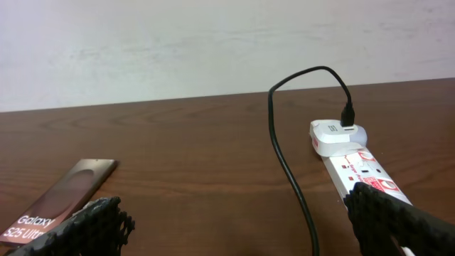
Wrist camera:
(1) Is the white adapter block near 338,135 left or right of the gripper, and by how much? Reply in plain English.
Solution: The side offset from the fingertips to the white adapter block near 338,135 works out to 15.5 centimetres to the right.
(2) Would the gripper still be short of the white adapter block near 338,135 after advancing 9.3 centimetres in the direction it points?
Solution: Yep.
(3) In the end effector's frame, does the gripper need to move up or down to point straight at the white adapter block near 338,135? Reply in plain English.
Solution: To aim directly at the white adapter block near 338,135, the end effector must shift, in its own frame, down.
